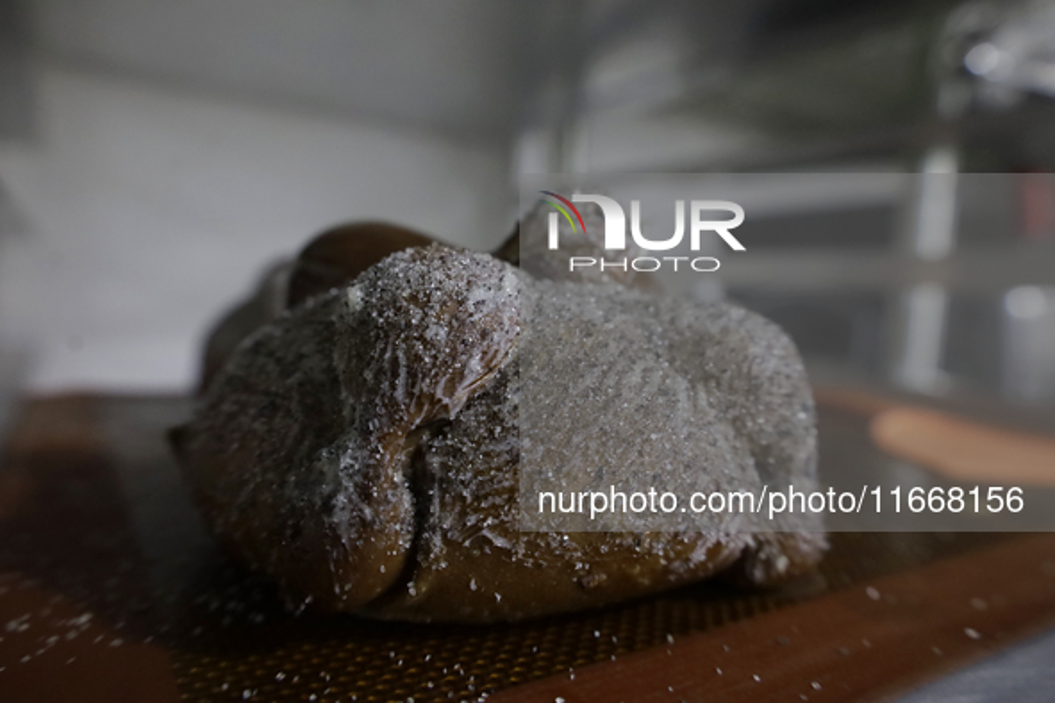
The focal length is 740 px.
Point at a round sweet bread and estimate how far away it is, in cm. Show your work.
Location: (441, 450)
Edges: (179, 450), (811, 434)
Apparent span = √((811 - 179)² + (450 - 434)²) = 632 px
Actual span ≈ 12.5 cm
Distance = focal length · actual span / apparent span = 740 · 12.5 / 632 = 14.6 cm
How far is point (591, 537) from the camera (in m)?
0.146
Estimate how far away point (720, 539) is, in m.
0.158
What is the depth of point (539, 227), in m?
0.170
